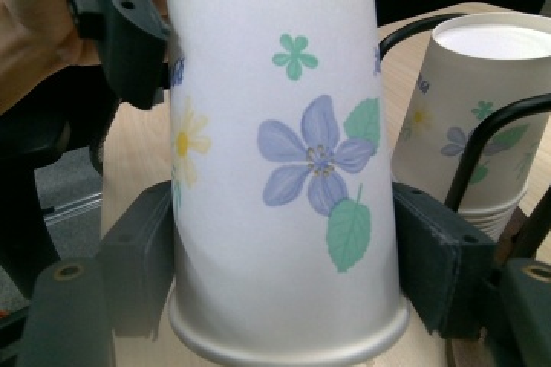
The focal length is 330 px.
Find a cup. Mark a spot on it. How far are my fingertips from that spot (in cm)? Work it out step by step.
Where the fingertips would meet: pixel (276, 208), depth ~ 11.2 cm
Cup: pixel (288, 298), depth ~ 5.8 cm
Ahead = object depth - fingertip depth = 5.8 - 11.2 = -5.4 cm
Right of the fingertips ~ -0.2 cm
Down from the fingertips ~ 1.2 cm
Distance = sqrt(ahead**2 + right**2 + down**2) = sqrt((-5.4)**2 + (-0.2)**2 + 1.2**2) = 5.5 cm
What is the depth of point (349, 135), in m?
0.061
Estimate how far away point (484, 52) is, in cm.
13.6
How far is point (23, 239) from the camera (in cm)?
41.3
